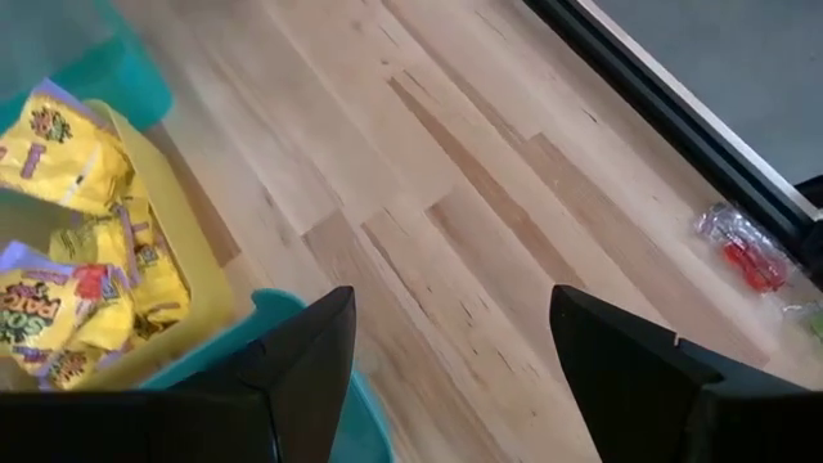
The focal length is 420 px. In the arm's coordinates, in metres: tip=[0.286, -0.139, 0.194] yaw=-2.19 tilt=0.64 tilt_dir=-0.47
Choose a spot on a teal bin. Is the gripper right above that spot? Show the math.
Teal bin: at (361, 445)
Where the gripper would land: (465, 333)
Gap right in the image ≈ -0.071 m
Gap up in the image ≈ -0.075 m
Image right, in the arm's axes = (cos(yaw), sin(yaw)) = (cos(-2.19), sin(-2.19)) = (-0.580, -0.814)
Image up, in the arm's axes = (-sin(yaw), cos(yaw)) = (0.814, -0.580)
Move = gap right × image right + gap up × image up = -0.071 × (-0.580, -0.814) + (-0.075) × (0.814, -0.580) = (-0.020, 0.101) m
Target = tip + move = (0.286, -0.139) + (-0.020, 0.101) = (0.266, -0.038) m
Length of the move = √((-0.020)² + 0.101²) = 0.103 m
Lined up (within 0.02 m)? 0.103 ≥ 0.02, so no
